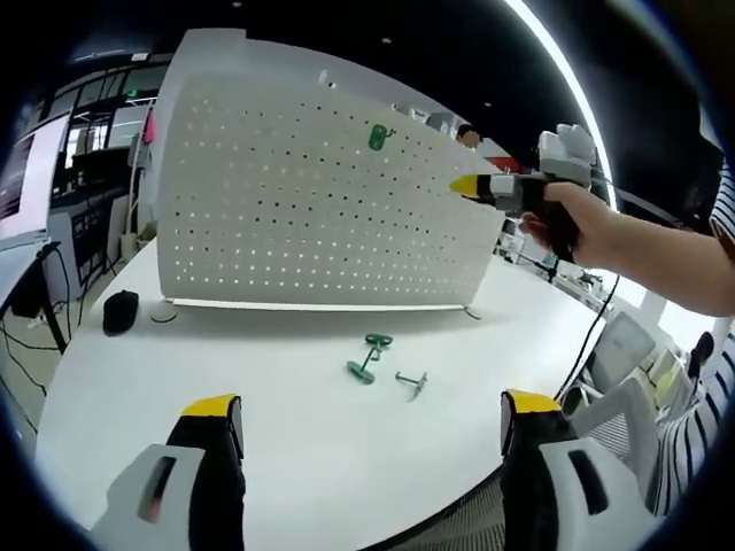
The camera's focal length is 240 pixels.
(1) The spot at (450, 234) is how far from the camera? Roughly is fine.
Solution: 49 cm
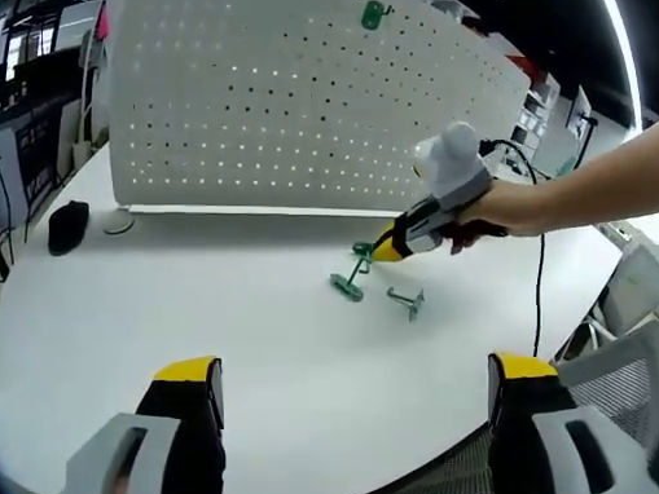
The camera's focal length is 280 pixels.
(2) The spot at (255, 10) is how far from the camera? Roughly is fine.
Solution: 22 cm
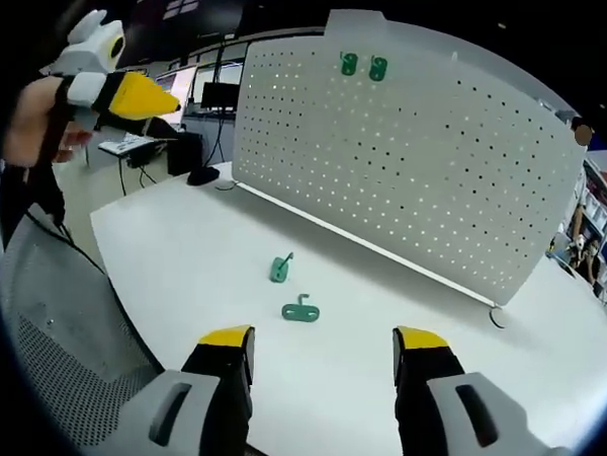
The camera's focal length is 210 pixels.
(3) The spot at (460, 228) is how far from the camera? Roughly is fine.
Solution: 28 cm
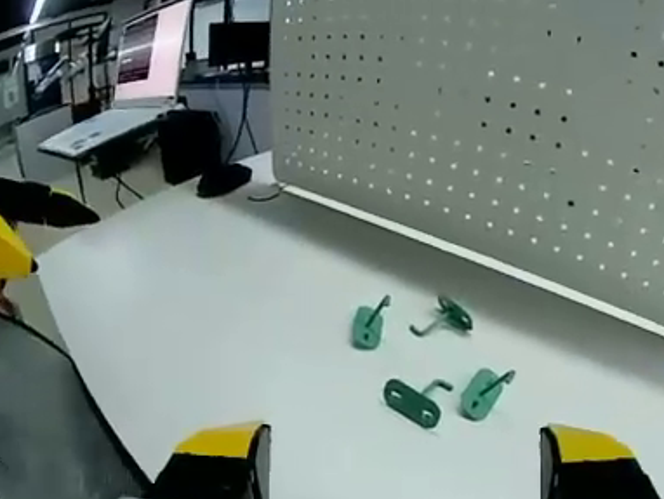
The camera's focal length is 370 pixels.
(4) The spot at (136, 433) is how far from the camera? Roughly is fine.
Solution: 22 cm
